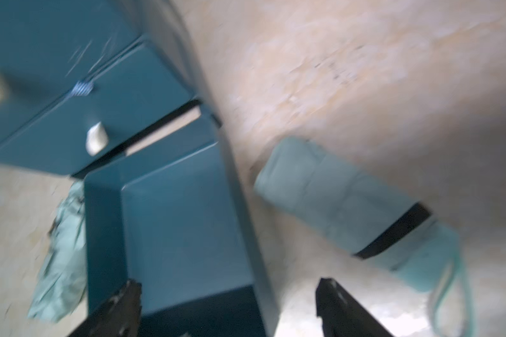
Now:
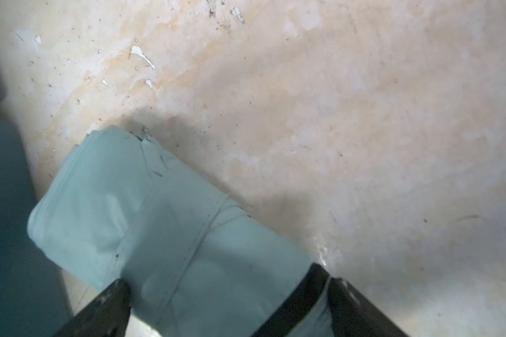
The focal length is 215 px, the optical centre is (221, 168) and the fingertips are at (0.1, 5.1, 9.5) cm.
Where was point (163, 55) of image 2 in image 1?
[308, 100]
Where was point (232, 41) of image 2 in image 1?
[350, 89]
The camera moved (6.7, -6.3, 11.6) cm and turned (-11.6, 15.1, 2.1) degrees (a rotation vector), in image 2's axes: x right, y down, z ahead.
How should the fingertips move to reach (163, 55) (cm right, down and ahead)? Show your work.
Match in image 1: (308, 100)
Lens distortion: small
Corrected for the turn = (308, 100) rotated by (11.6, -15.1, -2.1) degrees = (248, 52)
Parallax in x = 248 - 163 = 85 px
Pixels from centre = 248 - 221 = 27 px
Depth = (focal length × move right - pixels from centre × move ahead) / parallax = (215 × 6.7 - 27 × 11.6) / 85 = (1440.5 - 313.2) / 85 = 1127.3 / 85 = 13.3 cm
Right of the camera ≈ -3.6 cm
Down from the camera ≈ -6.5 cm
Offset = (right, down, depth) - fingertips = (-3.6, -6.5, 13.3) - (0.1, 5.1, 9.5) = (-3.7, -11.6, 3.8) cm
Between the fingers? no
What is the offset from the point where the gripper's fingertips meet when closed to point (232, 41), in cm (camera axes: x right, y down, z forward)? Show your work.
Match in image 1: (350, 89)
Lens distortion: small
Corrected for the turn = (350, 89) rotated by (11.6, -15.1, -2.1) degrees = (287, 44)
Parallax in x = 287 - 232 = 55 px
Pixels from centre = 287 - 221 = 66 px
Depth = (focal length × move right - pixels from centre × move ahead) / parallax = (215 × 6.7 - 66 × 11.6) / 55 = (1440.5 - 765.6) / 55 = 674.9 / 55 = 12.3 cm
Right of the camera ≈ 0.6 cm
Down from the camera ≈ -6.8 cm
Offset = (right, down, depth) - fingertips = (0.6, -6.8, 12.3) - (0.1, 5.1, 9.5) = (0.5, -11.9, 2.8) cm
Between the fingers? no
